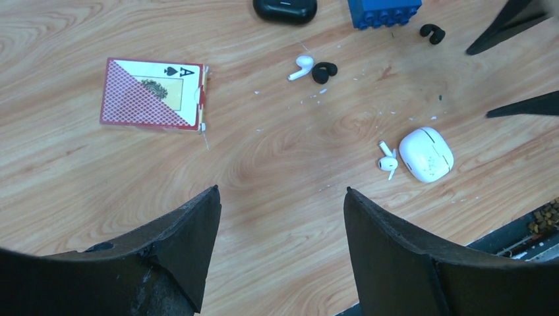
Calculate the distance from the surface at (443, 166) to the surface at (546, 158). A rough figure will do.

0.14 m

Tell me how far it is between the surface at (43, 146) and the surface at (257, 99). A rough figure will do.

0.21 m

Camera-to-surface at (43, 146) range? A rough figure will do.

0.27 m

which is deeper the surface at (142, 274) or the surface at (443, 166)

the surface at (443, 166)

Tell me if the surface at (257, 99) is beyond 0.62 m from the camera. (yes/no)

no

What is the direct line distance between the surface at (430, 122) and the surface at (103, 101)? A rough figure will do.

0.33 m

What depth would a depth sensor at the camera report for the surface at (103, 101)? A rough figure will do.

0.26 m

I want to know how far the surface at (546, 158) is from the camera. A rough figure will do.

0.32 m

